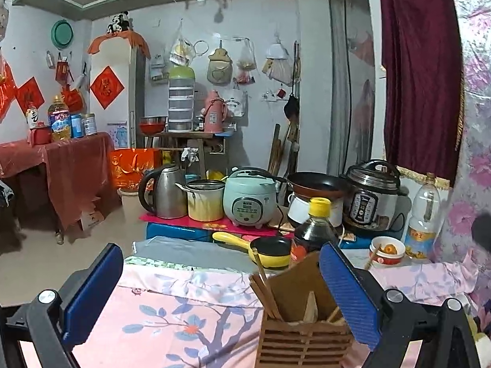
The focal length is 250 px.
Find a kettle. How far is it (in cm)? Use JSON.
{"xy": [168, 202], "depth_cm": 100.9}
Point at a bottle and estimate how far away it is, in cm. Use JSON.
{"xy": [422, 224], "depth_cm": 56.7}
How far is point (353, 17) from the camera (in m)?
1.411
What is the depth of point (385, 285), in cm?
47.5
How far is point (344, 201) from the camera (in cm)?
89.9
